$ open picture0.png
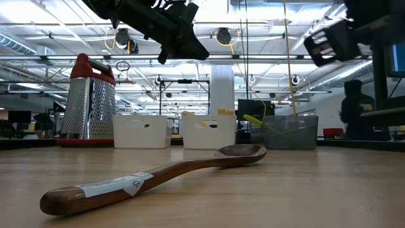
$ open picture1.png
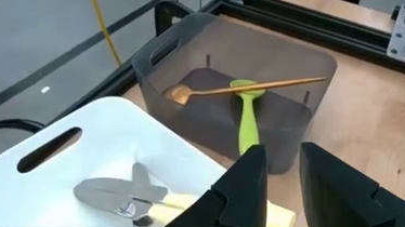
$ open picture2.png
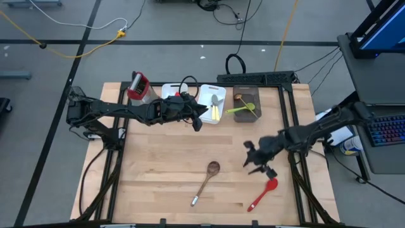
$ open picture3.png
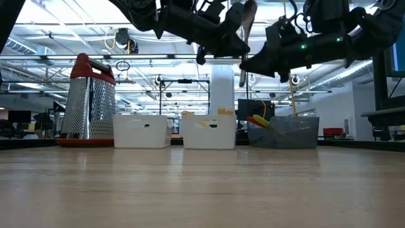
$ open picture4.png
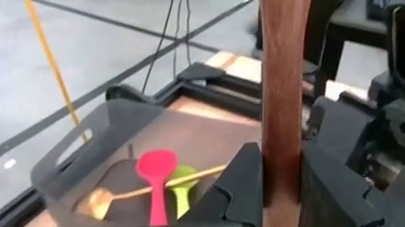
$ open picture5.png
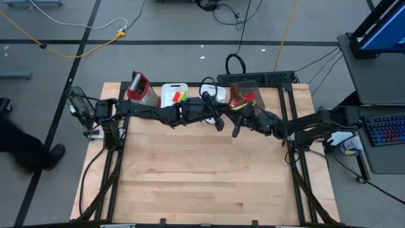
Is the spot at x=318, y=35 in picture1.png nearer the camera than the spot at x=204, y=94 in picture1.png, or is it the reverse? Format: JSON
{"answer": "spot at x=204, y=94 in picture1.png"}
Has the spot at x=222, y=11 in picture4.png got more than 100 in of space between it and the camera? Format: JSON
{"answer": true}
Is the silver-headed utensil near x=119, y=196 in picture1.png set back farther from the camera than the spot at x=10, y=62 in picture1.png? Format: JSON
{"answer": false}
